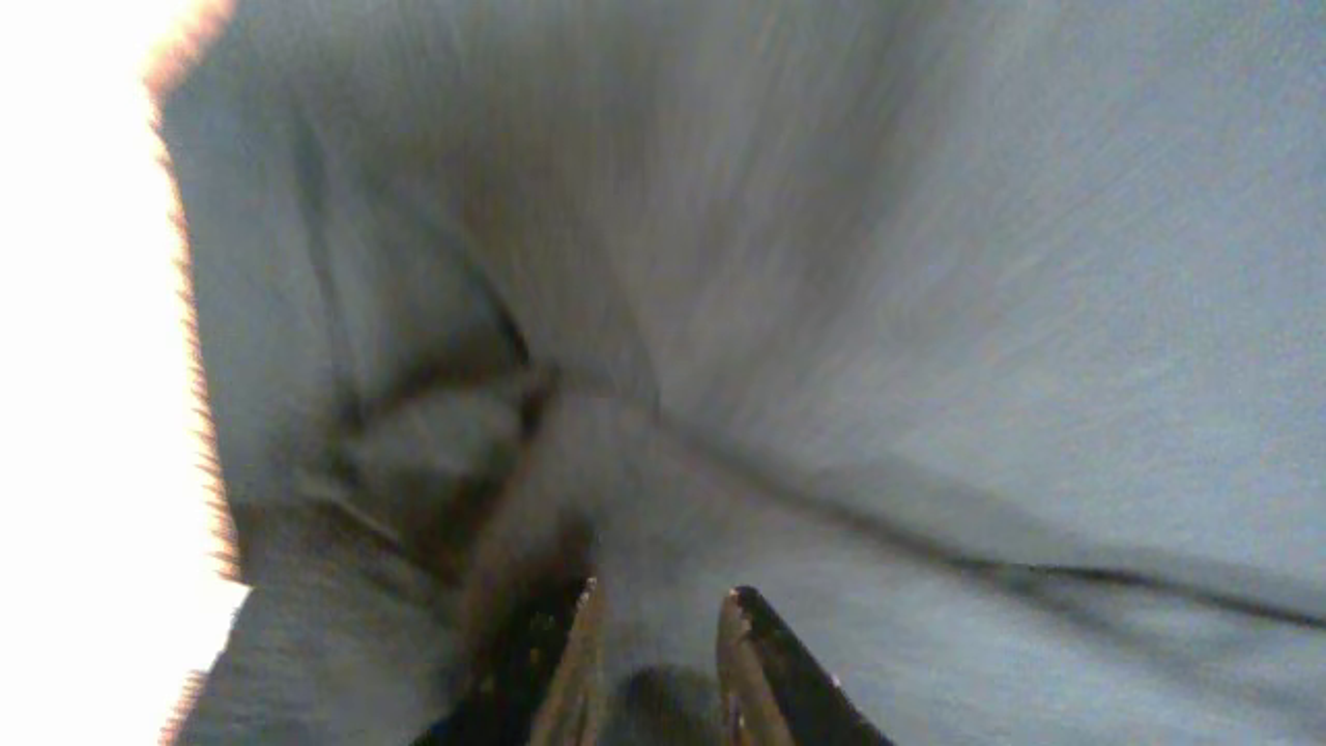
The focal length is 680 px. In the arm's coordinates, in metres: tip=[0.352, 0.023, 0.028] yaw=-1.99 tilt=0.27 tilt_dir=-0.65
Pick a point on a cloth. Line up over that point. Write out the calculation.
Cloth: pixel (891, 249)
Going straight down, the gripper lands at: (647, 508)
Gap right in the image ≈ 0.045 m
Gap up in the image ≈ 0.051 m
Image right, in the arm's axes = (cos(yaw), sin(yaw)) = (cos(-1.99), sin(-1.99)) = (-0.407, -0.913)
Image up, in the arm's axes = (-sin(yaw), cos(yaw)) = (0.913, -0.407)
Move = gap right * image right + gap up * image up = 0.045 * (-0.407, -0.913) + 0.051 * (0.913, -0.407) = (0.028, -0.062) m
Goal = tip + move = (0.352, 0.023) + (0.028, -0.062) = (0.380, -0.039) m
Length of the move = sqrt(0.028^2 + (-0.062)^2) = 0.068 m
Lined up before moving (within 0.02 m)? 0.068 >= 0.02, so no
